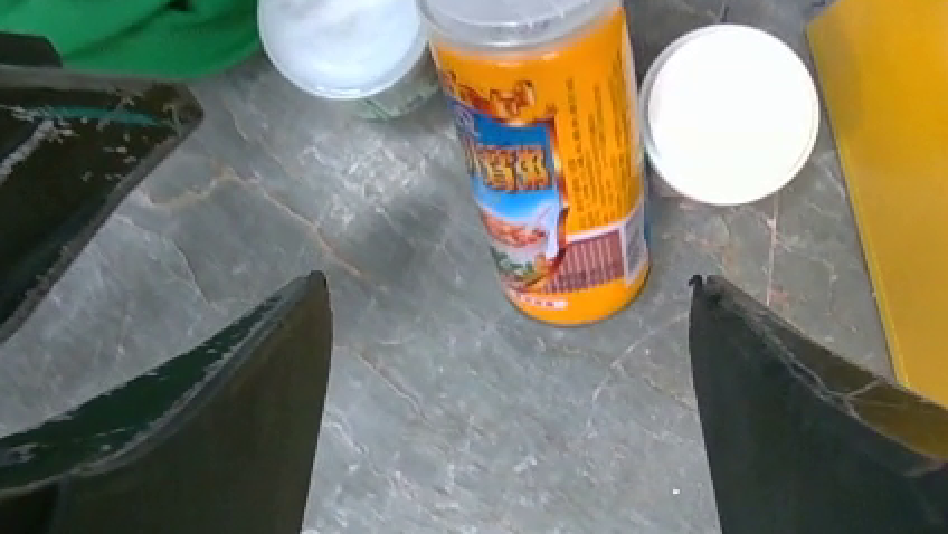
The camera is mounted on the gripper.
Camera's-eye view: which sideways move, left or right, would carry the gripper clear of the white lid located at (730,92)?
left
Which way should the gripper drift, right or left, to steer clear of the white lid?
left
